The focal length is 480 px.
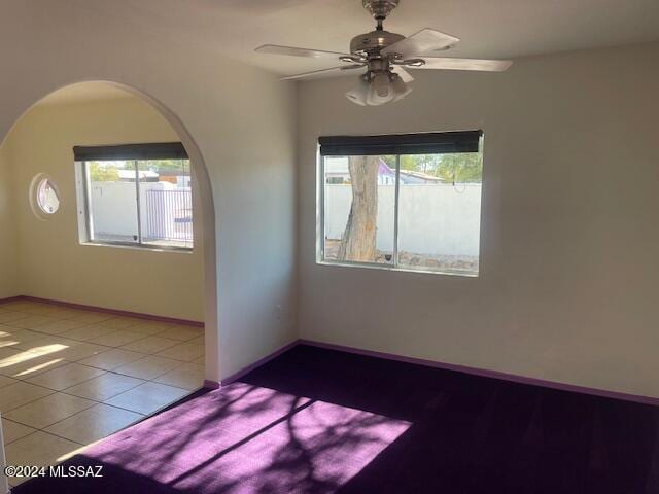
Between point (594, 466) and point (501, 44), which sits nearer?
point (594, 466)

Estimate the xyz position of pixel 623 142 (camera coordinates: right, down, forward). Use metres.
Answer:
(2.06, -0.73, 3.38)

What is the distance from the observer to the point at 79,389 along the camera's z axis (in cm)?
367

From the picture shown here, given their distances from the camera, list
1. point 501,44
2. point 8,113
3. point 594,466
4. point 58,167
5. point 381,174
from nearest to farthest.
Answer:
point 8,113, point 594,466, point 501,44, point 381,174, point 58,167

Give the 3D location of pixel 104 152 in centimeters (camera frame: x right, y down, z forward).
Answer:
(-259, -108, 553)

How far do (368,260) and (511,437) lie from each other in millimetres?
1972

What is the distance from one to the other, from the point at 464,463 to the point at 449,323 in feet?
4.85

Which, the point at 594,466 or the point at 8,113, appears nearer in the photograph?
the point at 8,113

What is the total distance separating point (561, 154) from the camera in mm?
3557

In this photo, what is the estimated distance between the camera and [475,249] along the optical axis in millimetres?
3975

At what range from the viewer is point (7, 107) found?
2256 millimetres

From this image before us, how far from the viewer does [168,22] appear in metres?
2.83

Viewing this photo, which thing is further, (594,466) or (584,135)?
(584,135)

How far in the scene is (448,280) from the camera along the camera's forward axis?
13.2ft

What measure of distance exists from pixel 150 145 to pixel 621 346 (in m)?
4.75

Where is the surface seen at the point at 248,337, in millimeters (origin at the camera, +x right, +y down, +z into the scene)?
(-682, 760, 4062)

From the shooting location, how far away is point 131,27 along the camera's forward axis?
2.88 m

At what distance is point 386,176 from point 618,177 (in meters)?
1.77

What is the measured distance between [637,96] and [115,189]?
5237 mm

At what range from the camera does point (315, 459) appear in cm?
277

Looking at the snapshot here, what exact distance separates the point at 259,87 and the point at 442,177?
1.70 meters

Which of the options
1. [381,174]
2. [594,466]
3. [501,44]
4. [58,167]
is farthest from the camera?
[58,167]

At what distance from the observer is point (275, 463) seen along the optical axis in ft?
8.97
